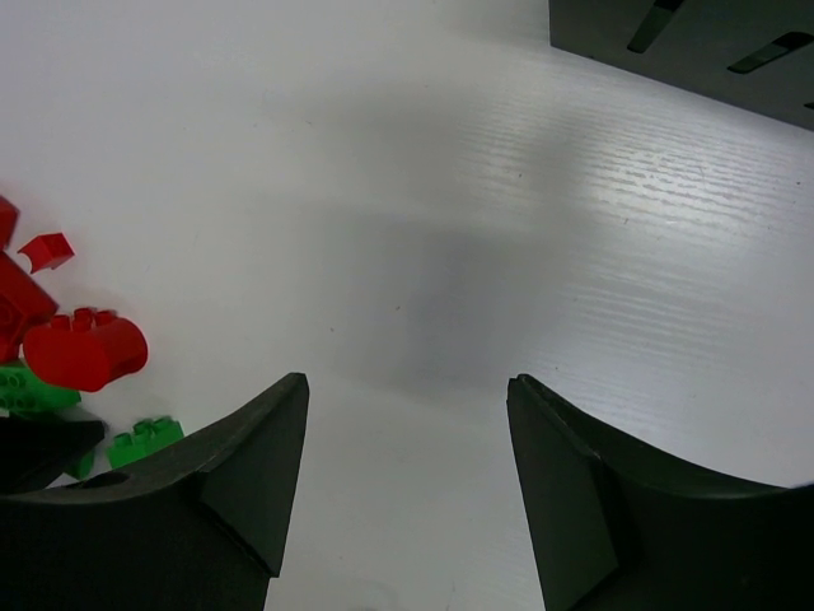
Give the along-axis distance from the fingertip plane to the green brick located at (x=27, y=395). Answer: 9.3 centimeters
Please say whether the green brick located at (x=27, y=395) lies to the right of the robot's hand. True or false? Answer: false
